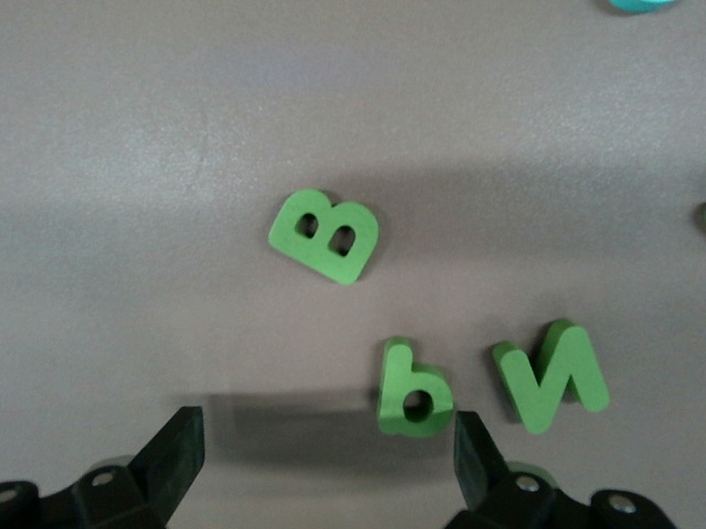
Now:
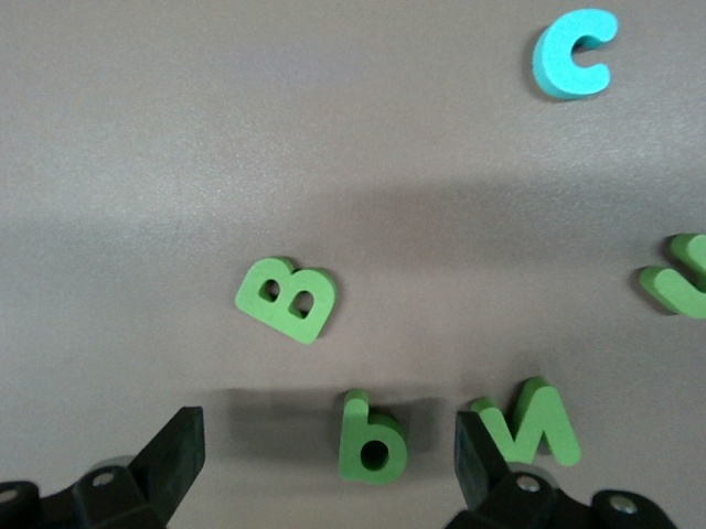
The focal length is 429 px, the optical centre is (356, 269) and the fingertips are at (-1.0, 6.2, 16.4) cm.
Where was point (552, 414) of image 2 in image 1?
[579, 357]
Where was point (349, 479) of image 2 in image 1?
[389, 432]
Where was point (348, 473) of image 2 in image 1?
[388, 425]
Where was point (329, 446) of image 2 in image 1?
[367, 401]
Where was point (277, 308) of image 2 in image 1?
[315, 245]
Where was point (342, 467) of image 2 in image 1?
[382, 419]
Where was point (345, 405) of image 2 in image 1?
[388, 351]
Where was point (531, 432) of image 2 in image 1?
[557, 376]
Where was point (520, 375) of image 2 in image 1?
[550, 315]
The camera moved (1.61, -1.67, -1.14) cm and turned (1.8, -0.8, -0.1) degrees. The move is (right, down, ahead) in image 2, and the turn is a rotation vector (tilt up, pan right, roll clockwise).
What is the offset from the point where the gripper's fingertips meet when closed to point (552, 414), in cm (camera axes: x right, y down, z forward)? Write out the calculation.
Match in image 1: (579, 357)
Lens distortion: small
With the camera's turn undone = (579, 357) rotated by (-1.8, 0.8, 0.1) degrees = (588, 372)
Parallax in y = 372 − 414 = -42 px
Pixels from centre = 372 − 269 = 103 px
Depth = (focal length × move down − pixels from centre × move ahead) / parallax = (429 × (-1.67) − 103 × (-1.14)) / (-42) = (-716.43 − (-117.42)) / (-42) = -599.01 / (-42) = 14.3 cm
Right of the camera = (x − centre x) × depth / focal length = (552 − 356) × 14.3 / 429 = 6.5 cm
Down from the camera = (y − centre y) × depth / focal length = (414 − 269) × 14.3 / 429 = 4.8 cm
Offset = (right, down, depth) − fingertips = (6.5, 4.8, 14.3) − (-1.0, 6.2, 16.4) = (7.5, -1.4, -2.1) cm
Would closing now pinch that exact spot? no
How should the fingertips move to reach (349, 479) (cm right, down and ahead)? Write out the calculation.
Match in image 1: (389, 432)
Lens distortion: small
With the camera's turn undone = (389, 432) rotated by (-1.8, 0.8, 0.1) degrees = (395, 448)
Parallax in x = 395 − 349 = 46 px
Pixels from centre = 395 − 356 = 39 px
Depth = (focal length × move right − pixels from centre × move ahead) / parallax = (429 × 1.61 − 39 × (-1.14)) / 46 = (690.69 − (-44.46)) / 46 = 735.15 / 46 = 16.0 cm
Right of the camera = (x − centre x) × depth / focal length = (349 − 356) × 16.0 / 429 = -0.3 cm
Down from the camera = (y − centre y) × depth / focal length = (479 − 269) × 16.0 / 429 = 7.8 cm
Offset = (right, down, depth) − fingertips = (-0.3, 7.8, 16.0) − (-1.0, 6.2, 16.4) = (0.7, 1.6, -0.4) cm
Would closing now pinch that exact spot? maybe
